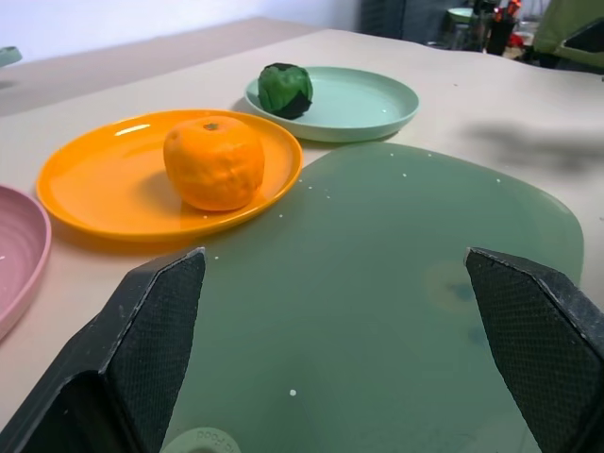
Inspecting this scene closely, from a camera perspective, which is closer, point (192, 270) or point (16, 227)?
point (192, 270)

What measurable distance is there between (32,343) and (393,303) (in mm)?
190

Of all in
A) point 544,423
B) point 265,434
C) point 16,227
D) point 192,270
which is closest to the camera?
point 544,423

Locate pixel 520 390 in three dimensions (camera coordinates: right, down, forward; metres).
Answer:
(0.046, 0.034, 0.077)

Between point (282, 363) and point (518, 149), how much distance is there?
1.102ft

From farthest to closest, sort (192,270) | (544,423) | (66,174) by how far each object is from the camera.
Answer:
(66,174) → (192,270) → (544,423)

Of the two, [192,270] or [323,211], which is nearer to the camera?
[192,270]

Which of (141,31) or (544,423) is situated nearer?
(544,423)

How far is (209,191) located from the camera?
24.8cm

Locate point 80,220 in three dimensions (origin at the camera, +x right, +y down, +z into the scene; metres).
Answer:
(-0.147, -0.005, 0.245)

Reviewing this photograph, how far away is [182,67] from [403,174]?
40.4 cm

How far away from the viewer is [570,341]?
0.207 feet

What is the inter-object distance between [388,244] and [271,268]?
81 millimetres

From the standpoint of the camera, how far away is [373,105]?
17.45 inches

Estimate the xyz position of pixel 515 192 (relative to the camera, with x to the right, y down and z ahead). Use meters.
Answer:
(0.177, -0.029, 0.306)

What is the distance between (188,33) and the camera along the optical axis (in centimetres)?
74.4

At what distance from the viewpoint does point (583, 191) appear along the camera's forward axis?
316 mm

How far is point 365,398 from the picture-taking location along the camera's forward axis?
168mm

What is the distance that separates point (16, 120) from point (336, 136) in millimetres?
343

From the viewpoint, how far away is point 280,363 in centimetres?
18.0

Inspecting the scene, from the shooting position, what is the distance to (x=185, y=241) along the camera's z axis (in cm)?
24.3

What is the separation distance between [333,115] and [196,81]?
0.213 meters

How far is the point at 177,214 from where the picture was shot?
26.4 cm
